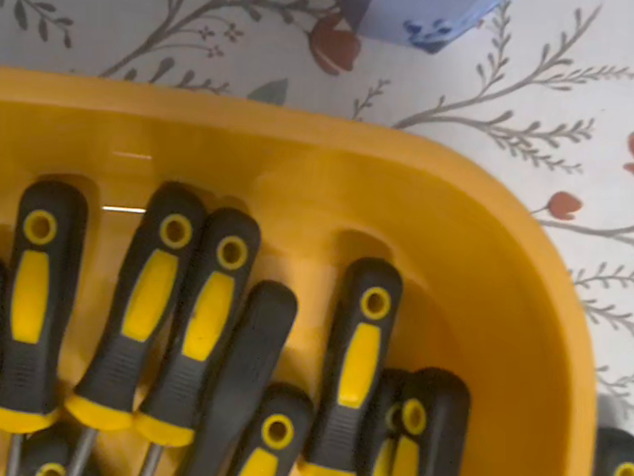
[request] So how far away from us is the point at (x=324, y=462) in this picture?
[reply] 6in.
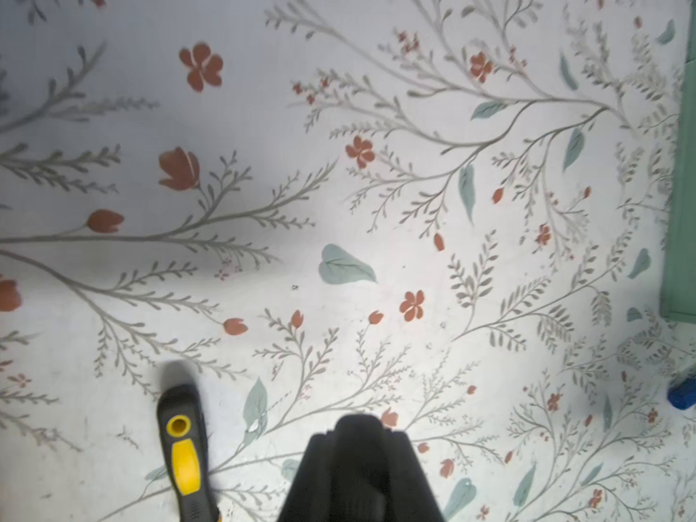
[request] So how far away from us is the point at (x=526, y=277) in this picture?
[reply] 8in.
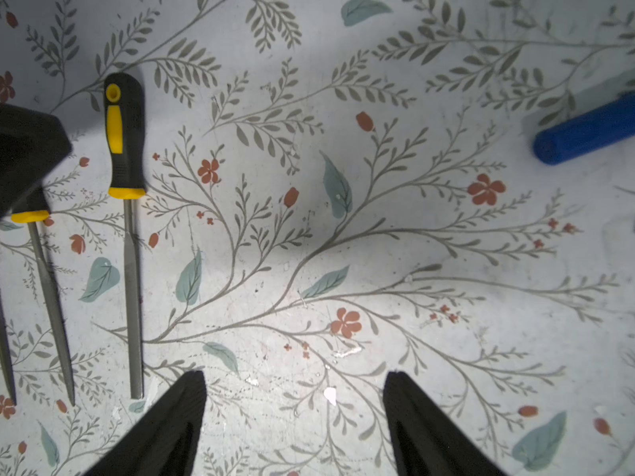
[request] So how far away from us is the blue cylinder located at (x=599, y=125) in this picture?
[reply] 5in.
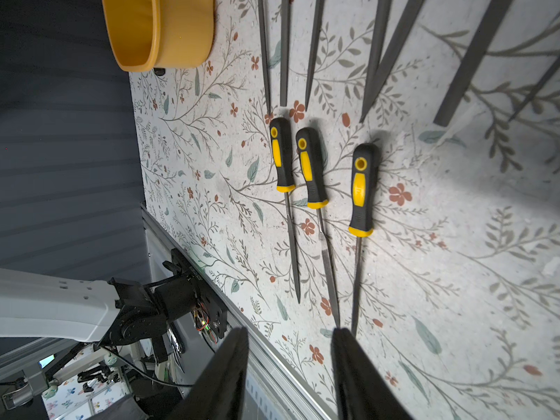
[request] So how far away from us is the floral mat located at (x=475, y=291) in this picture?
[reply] 5in.
